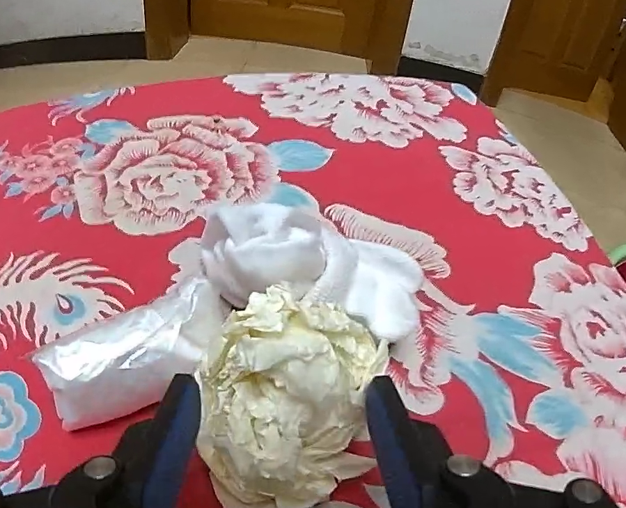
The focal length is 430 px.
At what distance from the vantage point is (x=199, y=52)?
159.4 cm

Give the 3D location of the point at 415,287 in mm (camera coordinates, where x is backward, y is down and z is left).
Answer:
(-167, 13, -41)

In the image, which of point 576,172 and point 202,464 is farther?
point 576,172

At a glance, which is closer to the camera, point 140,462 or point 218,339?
point 140,462

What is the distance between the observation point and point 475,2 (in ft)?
4.197

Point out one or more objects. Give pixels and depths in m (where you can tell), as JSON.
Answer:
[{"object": "red floral tablecloth", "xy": [606, 358], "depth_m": 0.180}, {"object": "crumpled cream paper ball", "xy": [286, 394], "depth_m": 0.115}, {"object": "white crumpled cloth", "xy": [294, 254], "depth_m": 0.141}, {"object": "clear plastic wrapper", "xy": [120, 366]}]

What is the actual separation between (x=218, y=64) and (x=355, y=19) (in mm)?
588

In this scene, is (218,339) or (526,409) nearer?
(218,339)

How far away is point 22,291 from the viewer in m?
0.165

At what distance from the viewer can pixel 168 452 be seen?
8.5cm

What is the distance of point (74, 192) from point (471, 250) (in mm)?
219

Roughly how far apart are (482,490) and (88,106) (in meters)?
0.323

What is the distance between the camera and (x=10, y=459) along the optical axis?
4.59 inches

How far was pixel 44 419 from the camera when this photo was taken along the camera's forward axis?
13.0cm

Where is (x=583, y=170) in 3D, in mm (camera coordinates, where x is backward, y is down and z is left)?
(-1405, -334, -1052)

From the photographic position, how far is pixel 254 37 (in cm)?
168.5

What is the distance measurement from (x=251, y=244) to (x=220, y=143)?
0.441ft

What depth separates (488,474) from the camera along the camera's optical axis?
0.237ft
